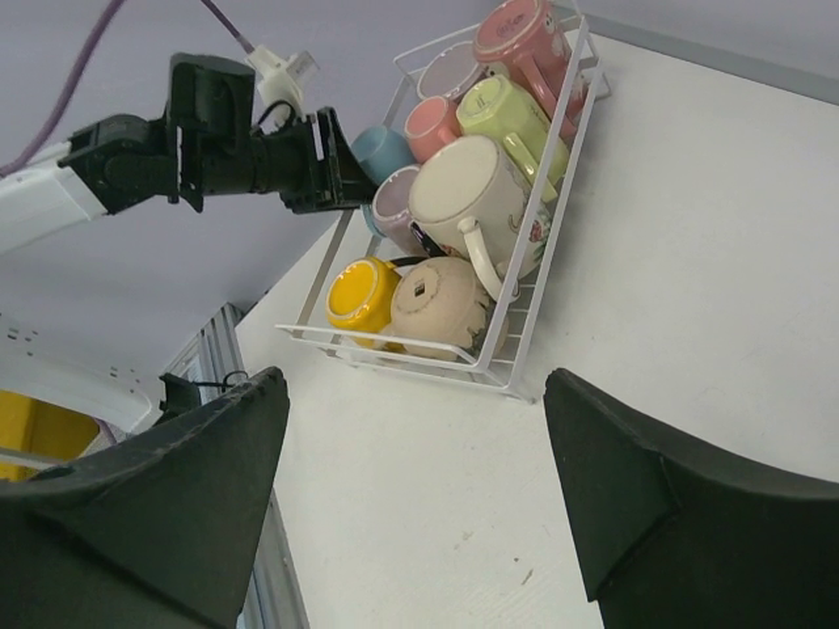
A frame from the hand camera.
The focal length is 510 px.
* **the dish rack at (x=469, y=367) lateral side vs the fingertips:** Right
* **tool tip to the dish rack along axis:** 6 inches
* **the yellow cup at (x=359, y=298) from gripper fingertips:** 14 inches
